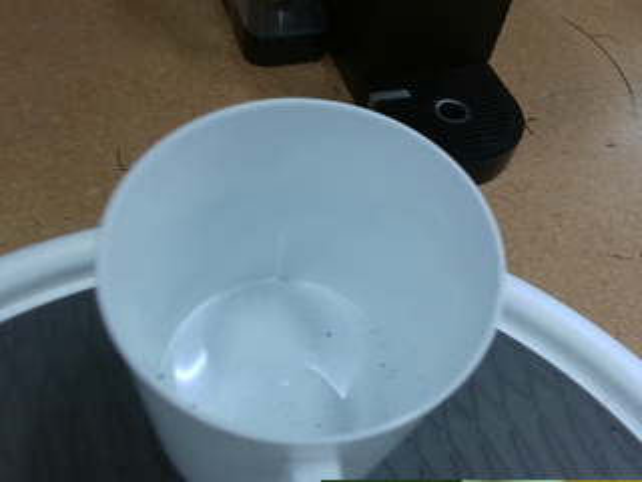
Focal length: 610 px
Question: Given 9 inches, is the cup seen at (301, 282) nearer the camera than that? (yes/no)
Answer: yes

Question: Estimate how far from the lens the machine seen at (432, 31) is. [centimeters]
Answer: Roughly 48.9 centimeters from the viewpoint.

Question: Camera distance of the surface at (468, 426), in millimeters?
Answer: Depth: 179 millimeters.

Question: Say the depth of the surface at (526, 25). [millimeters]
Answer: Its depth is about 637 millimeters.

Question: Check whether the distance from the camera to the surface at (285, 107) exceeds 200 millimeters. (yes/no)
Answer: no

